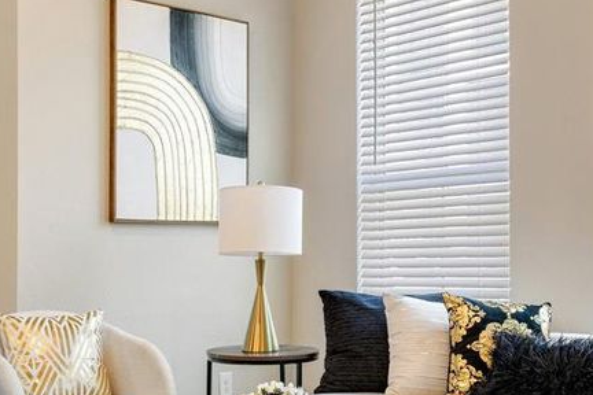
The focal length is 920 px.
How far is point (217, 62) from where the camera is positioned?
4.31 meters

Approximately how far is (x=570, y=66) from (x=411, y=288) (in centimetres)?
120

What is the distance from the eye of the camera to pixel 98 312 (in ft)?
12.0

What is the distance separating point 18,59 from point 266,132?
1.29 m

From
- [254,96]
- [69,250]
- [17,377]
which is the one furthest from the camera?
[254,96]

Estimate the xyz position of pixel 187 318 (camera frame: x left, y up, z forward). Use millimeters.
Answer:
(494, -552, 4201)

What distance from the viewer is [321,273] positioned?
14.6 feet

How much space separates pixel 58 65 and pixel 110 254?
81 cm

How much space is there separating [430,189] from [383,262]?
0.41 meters

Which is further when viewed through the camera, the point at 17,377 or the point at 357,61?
the point at 357,61

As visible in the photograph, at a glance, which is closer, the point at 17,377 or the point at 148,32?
the point at 17,377

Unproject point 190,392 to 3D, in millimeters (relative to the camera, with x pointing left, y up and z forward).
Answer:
(482, -889, 4194)

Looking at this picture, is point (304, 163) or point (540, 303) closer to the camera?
point (540, 303)

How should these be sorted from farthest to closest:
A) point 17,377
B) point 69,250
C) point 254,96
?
point 254,96 → point 69,250 → point 17,377

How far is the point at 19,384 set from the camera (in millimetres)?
3058

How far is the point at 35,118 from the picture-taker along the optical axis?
3.75 metres

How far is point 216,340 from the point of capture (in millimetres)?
4294

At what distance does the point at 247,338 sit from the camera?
3.74 meters

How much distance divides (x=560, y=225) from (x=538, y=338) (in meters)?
0.56

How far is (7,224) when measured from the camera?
374cm

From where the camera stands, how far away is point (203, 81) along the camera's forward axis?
168 inches

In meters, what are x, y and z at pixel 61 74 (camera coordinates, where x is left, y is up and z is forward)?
(0.96, 0.50, 3.84)

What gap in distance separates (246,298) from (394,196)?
88 centimetres
